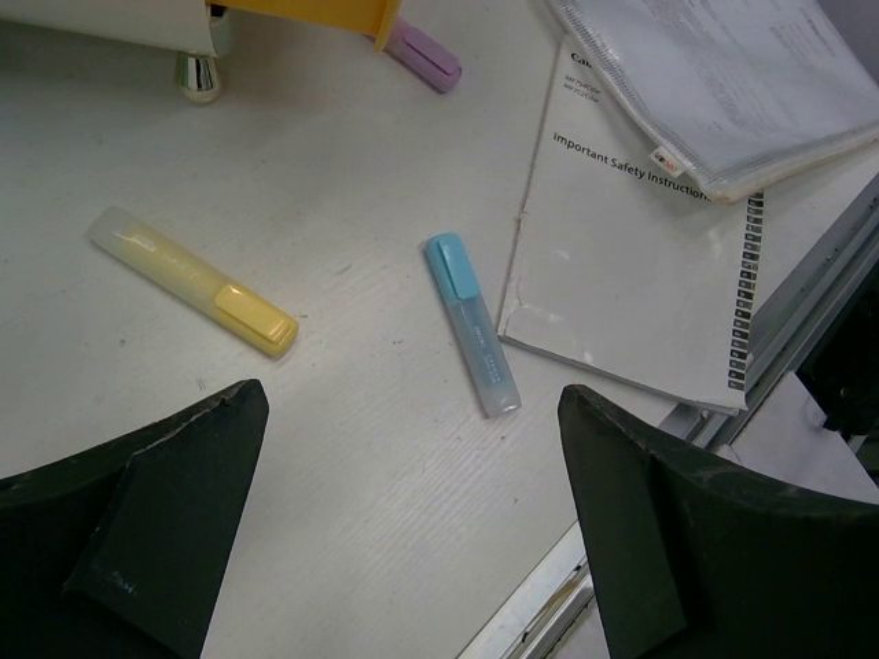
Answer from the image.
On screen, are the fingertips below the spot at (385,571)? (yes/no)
no

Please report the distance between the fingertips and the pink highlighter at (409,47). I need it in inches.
11.8

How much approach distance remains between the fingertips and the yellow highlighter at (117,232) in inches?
5.4

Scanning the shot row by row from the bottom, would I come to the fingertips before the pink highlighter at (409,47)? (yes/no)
yes

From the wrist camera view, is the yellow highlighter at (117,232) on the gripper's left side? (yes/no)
yes

